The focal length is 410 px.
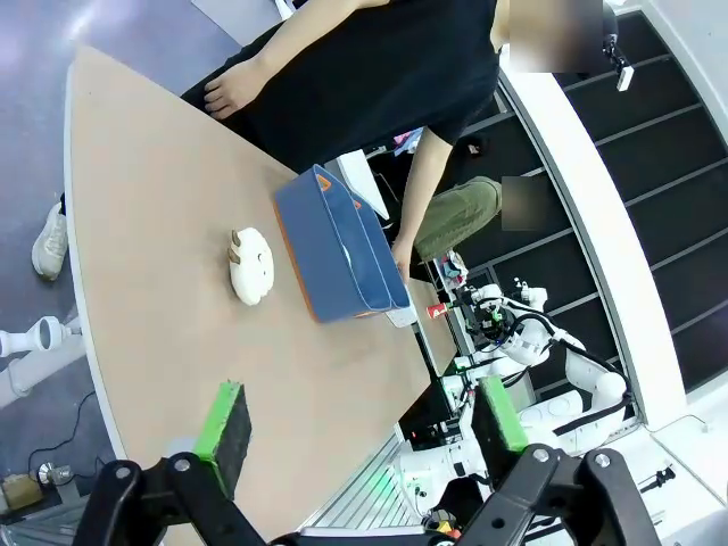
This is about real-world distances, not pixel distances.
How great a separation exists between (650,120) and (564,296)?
2578mm

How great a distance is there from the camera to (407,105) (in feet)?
2.934

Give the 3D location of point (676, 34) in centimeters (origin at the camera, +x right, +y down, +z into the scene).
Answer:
(408.0, -318.8, 353.3)

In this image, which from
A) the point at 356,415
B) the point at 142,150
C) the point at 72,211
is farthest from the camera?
the point at 356,415

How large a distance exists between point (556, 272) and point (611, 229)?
0.852m

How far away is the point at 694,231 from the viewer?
12.575 ft

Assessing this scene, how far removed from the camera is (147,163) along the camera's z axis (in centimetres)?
41.8

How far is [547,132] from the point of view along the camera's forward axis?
173.72 inches

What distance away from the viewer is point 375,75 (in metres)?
0.806

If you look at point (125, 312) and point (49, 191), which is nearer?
point (125, 312)

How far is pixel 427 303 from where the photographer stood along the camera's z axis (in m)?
2.779

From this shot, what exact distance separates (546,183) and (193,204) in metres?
4.742

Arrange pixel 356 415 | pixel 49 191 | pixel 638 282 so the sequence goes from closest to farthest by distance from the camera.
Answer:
1. pixel 356 415
2. pixel 49 191
3. pixel 638 282

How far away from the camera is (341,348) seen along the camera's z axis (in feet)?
2.467

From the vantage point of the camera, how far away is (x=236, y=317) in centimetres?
48.1

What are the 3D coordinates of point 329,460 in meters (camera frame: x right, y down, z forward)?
(-0.048, 0.254, 0.542)

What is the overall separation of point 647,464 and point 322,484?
175.24 inches

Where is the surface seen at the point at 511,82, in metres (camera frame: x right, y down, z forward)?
(1.861, -2.473, 4.561)

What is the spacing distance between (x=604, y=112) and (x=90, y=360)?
217.97 inches

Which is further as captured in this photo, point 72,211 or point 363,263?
point 363,263

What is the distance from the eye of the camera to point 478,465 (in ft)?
3.565

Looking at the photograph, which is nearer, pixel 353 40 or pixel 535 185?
pixel 353 40

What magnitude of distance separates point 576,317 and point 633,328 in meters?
0.730
